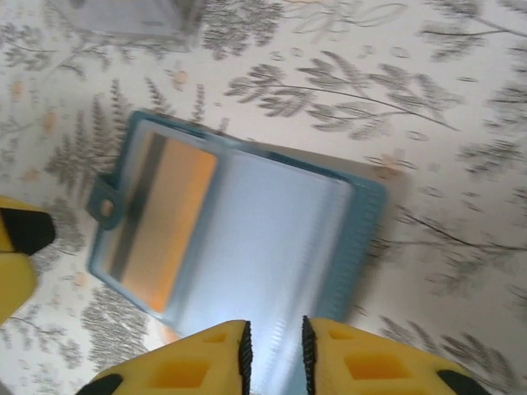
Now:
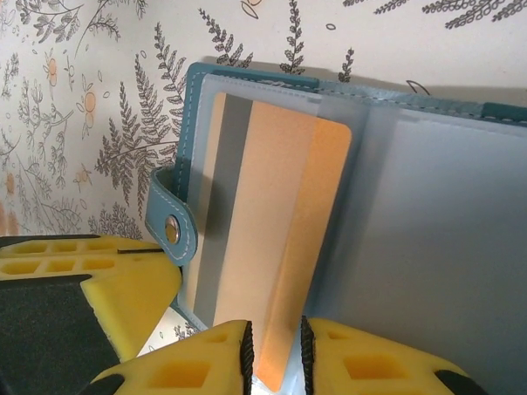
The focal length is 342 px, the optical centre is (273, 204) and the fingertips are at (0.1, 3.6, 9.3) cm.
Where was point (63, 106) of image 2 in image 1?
[22, 119]
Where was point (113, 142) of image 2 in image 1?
[64, 151]
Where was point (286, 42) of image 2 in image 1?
[192, 107]
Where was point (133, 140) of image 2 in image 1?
[82, 152]
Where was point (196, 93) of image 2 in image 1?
[134, 129]
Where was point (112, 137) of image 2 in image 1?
[65, 147]
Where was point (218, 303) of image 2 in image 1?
[130, 263]
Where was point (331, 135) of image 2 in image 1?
[206, 161]
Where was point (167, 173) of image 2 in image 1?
[108, 176]
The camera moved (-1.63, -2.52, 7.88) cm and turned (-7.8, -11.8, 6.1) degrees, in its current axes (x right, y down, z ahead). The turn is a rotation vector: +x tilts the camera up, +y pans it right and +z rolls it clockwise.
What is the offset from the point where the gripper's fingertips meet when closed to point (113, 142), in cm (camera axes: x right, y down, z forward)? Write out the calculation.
Same point in image 1: (64, 151)
Lens distortion: small, but the parallax is too slight for a reliable depth
Depth ≈ 17.8 cm
Right of the camera = (x - centre x) * depth / focal length = (113 - 273) * 17.8 / 342 = -8.3 cm
Down from the camera = (y - centre y) * depth / focal length = (142 - 204) * 17.8 / 342 = -3.2 cm
Offset = (right, down, depth) - fingertips = (-8.3, -3.2, 17.8) - (0.1, 3.6, 9.3) = (-8.4, -6.8, 8.5) cm
Between the fingers? no
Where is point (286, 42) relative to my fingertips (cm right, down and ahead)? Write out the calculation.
Same point in image 1: (192, 107)
Lens distortion: small
With the camera's turn undone = (192, 107) rotated by (7.8, 11.8, -6.1) degrees = (249, 64)
Disparity in x = 249 - 286 = -37 px
Pixels from centre = 249 - 273 = -24 px
Depth = (focal length * move right - pixels from centre * move ahead) / disparity = (342 * (-1.63) - (-24) * 7.88) / (-37) = (-557.46 - (-189.12)) / (-37) = -368.34 / (-37) = 10.0 cm
Right of the camera = (x - centre x) * depth / focal length = (286 - 273) * 10.0 / 342 = 0.4 cm
Down from the camera = (y - centre y) * depth / focal length = (42 - 204) * 10.0 / 342 = -4.7 cm
Offset = (right, down, depth) - fingertips = (0.4, -4.7, 10.0) - (0.1, 3.6, 9.3) = (0.3, -8.3, 0.7) cm
Between the fingers? no
